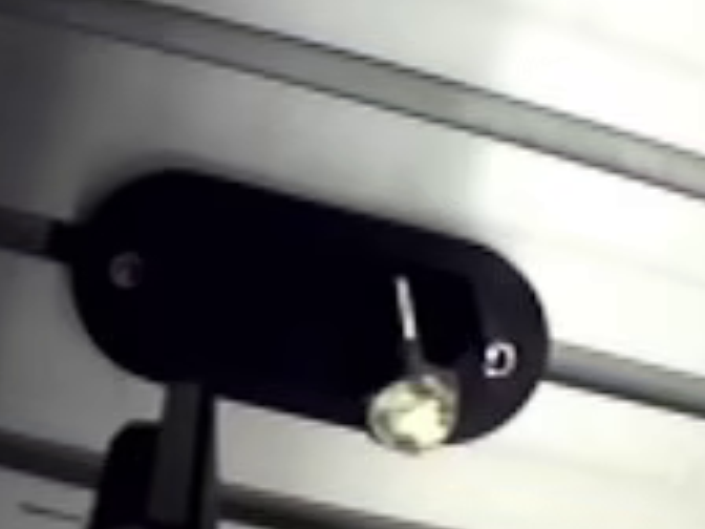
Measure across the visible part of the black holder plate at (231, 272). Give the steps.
Actual size ≈ 10.4 cm
Opposite edges: (71, 252), (542, 365)
Size in the image = √((542 - 71)² + (365 - 252)²) = 484 px
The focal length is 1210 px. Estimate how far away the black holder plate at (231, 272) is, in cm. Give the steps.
Depth = focal length · actual size / size in the image = 1210 · 10.4 / 484 = 26.0 cm
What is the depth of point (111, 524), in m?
0.132
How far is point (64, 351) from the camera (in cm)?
26.4
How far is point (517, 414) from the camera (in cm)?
26.1
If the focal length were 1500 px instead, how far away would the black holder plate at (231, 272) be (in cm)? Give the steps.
Depth = focal length · actual size / size in the image = 1500 · 10.4 / 484 = 32.2 cm
